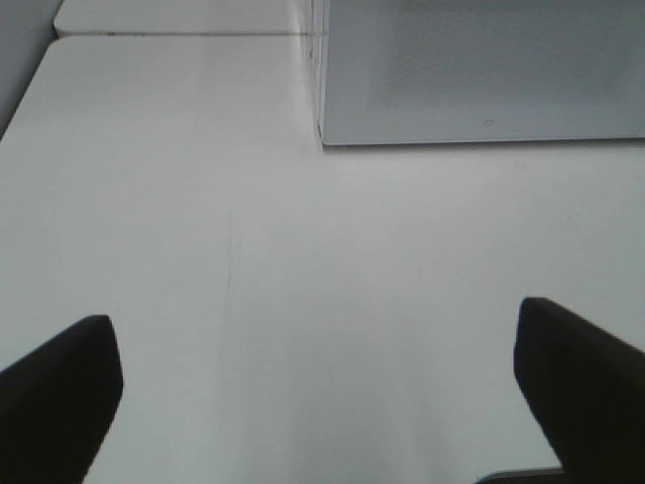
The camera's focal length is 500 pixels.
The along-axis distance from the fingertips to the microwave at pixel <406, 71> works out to 403 millimeters.
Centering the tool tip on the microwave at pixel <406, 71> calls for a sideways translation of 90 millimeters to the right.
